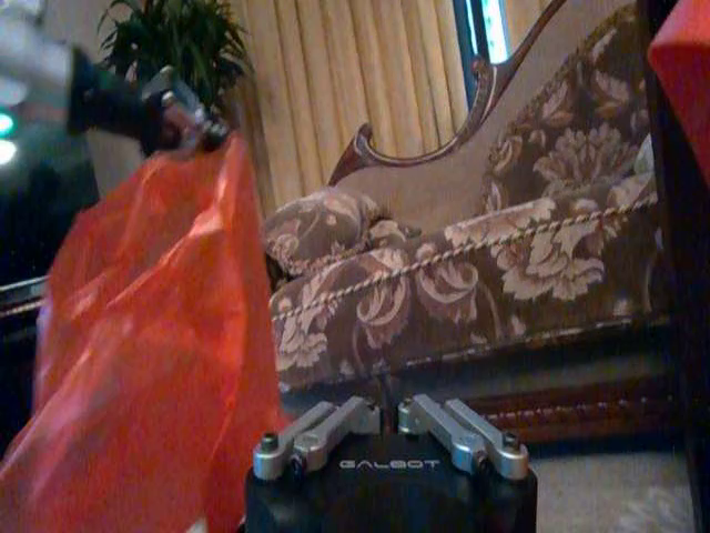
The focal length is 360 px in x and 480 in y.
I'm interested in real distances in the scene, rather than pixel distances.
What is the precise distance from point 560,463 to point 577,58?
1058 millimetres

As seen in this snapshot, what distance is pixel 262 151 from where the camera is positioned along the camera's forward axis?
8.676 feet

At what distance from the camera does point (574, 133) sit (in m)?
1.231

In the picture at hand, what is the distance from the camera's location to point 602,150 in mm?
1187

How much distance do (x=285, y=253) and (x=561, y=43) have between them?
133.0 centimetres

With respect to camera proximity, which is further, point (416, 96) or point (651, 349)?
point (416, 96)

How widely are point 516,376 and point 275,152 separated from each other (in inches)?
86.73

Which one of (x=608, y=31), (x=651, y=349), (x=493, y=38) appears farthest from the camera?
(x=493, y=38)

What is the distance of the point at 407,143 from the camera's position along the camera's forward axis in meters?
2.358

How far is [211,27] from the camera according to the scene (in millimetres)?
1919

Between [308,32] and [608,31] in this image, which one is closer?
[608,31]

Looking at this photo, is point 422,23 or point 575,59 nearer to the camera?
point 575,59

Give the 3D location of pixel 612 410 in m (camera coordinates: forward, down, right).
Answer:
(0.772, 0.221, 0.547)

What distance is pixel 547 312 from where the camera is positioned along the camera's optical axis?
2.345 feet

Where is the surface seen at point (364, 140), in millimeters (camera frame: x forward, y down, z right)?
(1842, -509, 26)

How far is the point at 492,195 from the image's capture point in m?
1.351

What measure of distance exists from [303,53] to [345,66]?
317 mm

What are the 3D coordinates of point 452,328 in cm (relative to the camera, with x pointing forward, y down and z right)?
(78.2, 8.9, 20.1)

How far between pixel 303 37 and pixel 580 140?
1869 mm

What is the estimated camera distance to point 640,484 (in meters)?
0.730

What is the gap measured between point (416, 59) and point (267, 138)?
112.3cm

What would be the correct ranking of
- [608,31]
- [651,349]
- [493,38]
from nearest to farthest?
[651,349], [608,31], [493,38]

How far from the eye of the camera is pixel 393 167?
5.848 feet
